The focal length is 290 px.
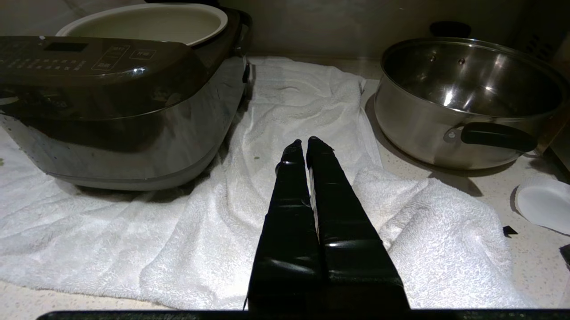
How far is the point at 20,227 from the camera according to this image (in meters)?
0.360

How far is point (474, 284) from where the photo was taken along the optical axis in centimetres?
25.2

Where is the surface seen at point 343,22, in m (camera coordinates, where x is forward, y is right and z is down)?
(0.601, 0.123, -0.294)

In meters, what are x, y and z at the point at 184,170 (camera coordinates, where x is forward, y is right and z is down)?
(0.346, -0.120, 0.010)

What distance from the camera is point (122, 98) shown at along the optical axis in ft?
0.874

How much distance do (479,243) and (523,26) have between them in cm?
49.3

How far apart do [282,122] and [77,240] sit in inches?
12.94

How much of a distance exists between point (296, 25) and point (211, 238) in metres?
0.488

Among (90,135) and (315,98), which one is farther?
(315,98)

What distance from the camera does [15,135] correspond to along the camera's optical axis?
315mm

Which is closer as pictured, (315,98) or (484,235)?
(484,235)

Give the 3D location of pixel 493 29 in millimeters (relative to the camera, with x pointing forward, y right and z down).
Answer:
(563, 413, -265)

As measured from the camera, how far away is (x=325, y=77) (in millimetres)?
592

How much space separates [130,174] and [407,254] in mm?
303

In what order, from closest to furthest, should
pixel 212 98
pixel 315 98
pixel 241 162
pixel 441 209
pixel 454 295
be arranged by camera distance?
pixel 454 295, pixel 441 209, pixel 212 98, pixel 241 162, pixel 315 98

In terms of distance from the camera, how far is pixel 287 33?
0.630 metres

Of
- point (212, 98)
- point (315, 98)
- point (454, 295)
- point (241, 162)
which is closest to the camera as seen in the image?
point (454, 295)

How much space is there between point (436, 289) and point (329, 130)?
0.986 ft

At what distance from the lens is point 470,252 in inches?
10.41

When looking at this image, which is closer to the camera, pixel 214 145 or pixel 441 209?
pixel 441 209

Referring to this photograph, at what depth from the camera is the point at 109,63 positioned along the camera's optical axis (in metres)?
0.267

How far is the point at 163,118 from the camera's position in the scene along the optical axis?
292 millimetres

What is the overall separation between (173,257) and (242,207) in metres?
0.097
